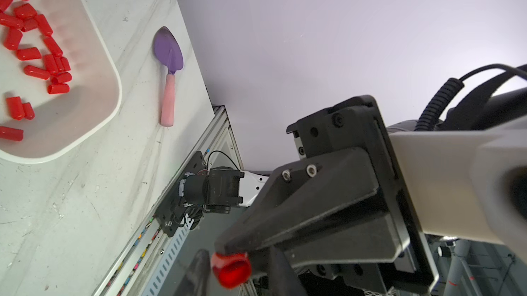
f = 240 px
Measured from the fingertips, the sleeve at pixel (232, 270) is 0.5 cm away.
